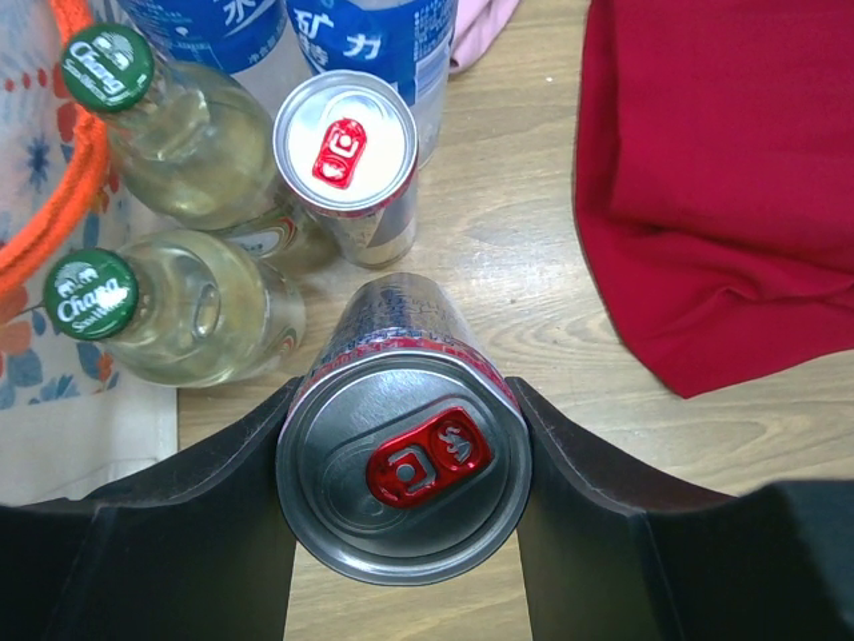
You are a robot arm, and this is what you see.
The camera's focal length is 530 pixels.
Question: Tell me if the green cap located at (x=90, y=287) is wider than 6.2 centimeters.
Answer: Nope.

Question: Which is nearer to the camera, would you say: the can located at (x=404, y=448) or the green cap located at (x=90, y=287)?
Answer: The can.

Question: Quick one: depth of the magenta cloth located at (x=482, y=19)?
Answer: 31.5 centimeters.

